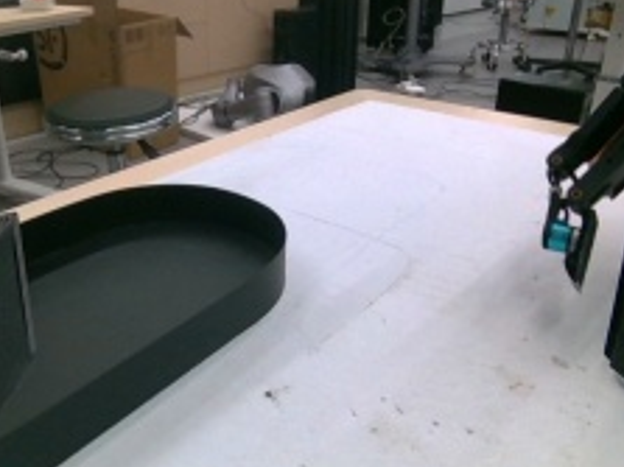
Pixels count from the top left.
1. The spot at pixel (x=519, y=348) is how far from the spot at pixel (x=575, y=54) (mm)? Roughly is fine. Leave out the unit.
4157
2. Taking depth into account, what's the distance between the spot at pixel (x=107, y=398) and the spot at pixel (x=71, y=113) (mm)? Roughly is fine. Leave out the unit.
1261
3. Less than 800 millimeters between the lens and the spot at pixel (x=71, y=113)?
nope
